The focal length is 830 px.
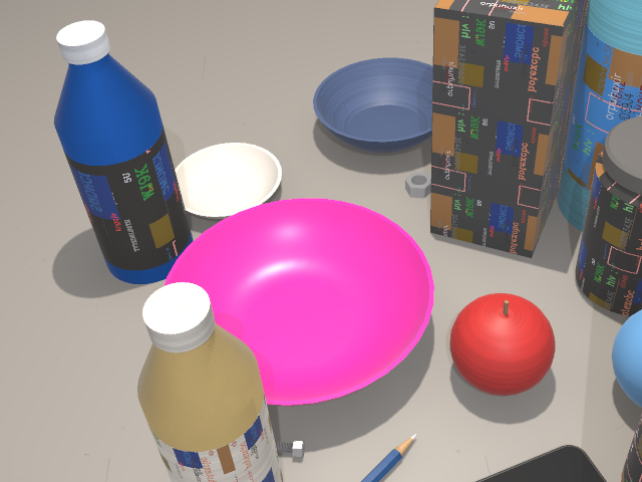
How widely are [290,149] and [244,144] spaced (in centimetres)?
4.3

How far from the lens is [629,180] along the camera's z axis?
1.596 ft

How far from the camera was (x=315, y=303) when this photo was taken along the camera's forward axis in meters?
0.584

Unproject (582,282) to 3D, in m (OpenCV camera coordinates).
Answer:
(0.177, 0.028, 0.567)

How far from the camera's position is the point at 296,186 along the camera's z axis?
26.86 inches

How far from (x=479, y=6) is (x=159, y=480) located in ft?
1.120

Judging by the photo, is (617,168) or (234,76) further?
(234,76)

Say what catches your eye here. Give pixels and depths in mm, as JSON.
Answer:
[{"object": "bottle", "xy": [204, 394], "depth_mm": 374}, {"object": "box", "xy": [501, 116], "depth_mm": 531}, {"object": "nut", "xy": [418, 185], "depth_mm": 655}]

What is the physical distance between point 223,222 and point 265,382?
0.129 m

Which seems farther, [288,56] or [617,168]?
[288,56]

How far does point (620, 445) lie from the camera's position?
492 mm

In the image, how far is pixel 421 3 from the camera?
0.876 meters

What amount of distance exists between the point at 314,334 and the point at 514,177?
171mm

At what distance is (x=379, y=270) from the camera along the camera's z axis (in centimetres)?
58.8

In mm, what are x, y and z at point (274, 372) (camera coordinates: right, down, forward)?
(-31, 86, 544)

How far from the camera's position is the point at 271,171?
68.0 cm

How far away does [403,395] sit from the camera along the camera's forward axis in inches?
20.81
